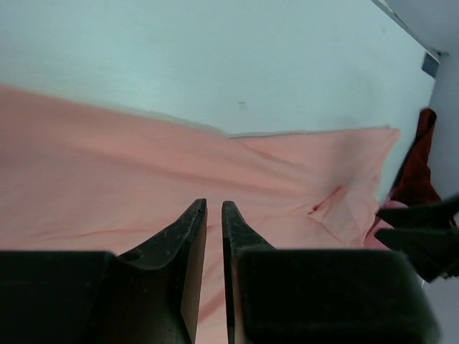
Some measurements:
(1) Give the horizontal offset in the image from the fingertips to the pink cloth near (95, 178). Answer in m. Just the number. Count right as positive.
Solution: -0.092
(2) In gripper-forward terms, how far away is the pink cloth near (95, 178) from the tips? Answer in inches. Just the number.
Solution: 1.9
